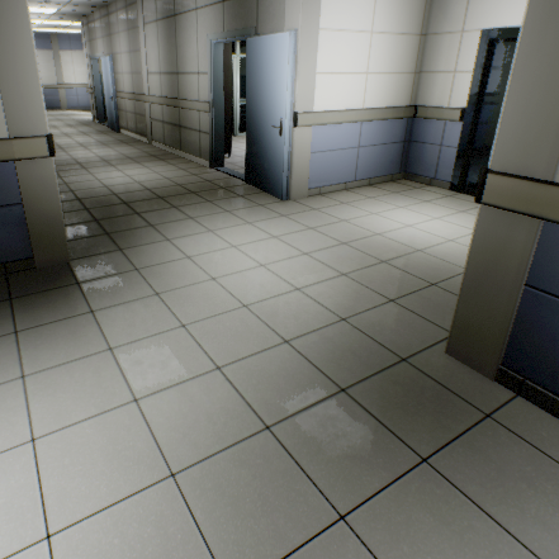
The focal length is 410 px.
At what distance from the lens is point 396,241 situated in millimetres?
4328

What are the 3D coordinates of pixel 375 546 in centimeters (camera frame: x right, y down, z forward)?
(34, 96, 166)

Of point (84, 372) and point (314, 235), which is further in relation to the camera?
point (314, 235)

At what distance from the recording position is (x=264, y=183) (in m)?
5.65

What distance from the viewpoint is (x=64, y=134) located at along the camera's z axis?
1040cm

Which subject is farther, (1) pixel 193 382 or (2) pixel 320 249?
(2) pixel 320 249

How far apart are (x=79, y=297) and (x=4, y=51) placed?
1909 millimetres

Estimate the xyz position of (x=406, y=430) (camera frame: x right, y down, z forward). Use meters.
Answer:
(0.59, 0.71, 2.15)

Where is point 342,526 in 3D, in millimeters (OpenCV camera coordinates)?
(226, 929, 1708)

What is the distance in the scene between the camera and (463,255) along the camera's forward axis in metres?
4.09

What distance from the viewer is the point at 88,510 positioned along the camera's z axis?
5.38 ft

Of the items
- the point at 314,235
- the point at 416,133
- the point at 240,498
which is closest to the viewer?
the point at 240,498

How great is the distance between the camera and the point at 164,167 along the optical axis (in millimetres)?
7040

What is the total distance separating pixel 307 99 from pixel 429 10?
2419 mm

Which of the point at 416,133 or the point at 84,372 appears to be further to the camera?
the point at 416,133

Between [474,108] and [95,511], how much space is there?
6072mm

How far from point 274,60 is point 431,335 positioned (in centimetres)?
376

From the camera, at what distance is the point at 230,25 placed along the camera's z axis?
5.60m

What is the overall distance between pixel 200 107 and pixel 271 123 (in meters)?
2.33

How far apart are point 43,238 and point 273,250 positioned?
6.89 ft

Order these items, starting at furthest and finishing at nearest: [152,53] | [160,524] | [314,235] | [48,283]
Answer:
[152,53] > [314,235] > [48,283] > [160,524]

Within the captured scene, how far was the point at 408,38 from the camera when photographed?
18.5ft

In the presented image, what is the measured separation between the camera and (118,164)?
723 cm
